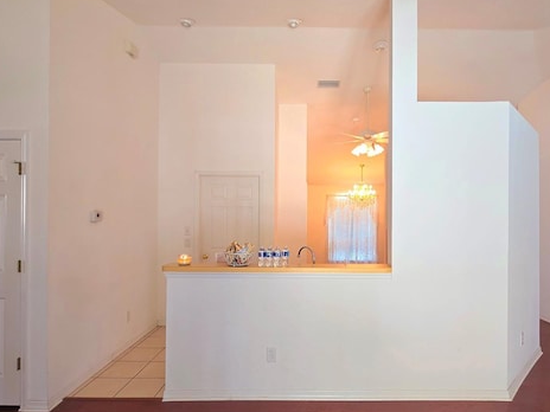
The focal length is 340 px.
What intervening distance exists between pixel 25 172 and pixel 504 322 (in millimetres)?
3902

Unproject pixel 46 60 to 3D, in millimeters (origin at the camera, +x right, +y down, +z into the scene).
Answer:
(-1718, -1098, 2795)

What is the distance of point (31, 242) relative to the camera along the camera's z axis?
2.73m

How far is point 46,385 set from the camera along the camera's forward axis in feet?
8.76

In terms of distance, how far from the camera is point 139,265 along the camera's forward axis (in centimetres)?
407

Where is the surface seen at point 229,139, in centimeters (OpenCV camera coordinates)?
(-58, -88, 460)

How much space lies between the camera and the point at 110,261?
3503 mm

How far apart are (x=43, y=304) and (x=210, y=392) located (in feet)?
4.73

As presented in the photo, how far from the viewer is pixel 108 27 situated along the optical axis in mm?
3479

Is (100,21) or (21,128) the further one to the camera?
(100,21)

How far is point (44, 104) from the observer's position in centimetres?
277

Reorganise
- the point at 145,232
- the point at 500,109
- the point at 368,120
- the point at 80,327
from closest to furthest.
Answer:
the point at 500,109 → the point at 80,327 → the point at 145,232 → the point at 368,120

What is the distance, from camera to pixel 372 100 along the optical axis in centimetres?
529

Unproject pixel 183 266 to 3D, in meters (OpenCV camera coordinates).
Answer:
(-0.73, 0.50, 2.80)

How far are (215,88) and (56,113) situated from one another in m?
2.16

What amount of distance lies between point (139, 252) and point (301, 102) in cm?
335

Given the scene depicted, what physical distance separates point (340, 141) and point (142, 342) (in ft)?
16.3

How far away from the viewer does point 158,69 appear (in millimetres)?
4591

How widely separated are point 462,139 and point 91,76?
10.8 ft

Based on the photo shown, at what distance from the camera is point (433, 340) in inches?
101

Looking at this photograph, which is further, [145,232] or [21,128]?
[145,232]

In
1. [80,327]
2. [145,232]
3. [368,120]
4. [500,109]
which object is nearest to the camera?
[500,109]

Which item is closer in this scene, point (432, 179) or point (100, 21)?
point (432, 179)
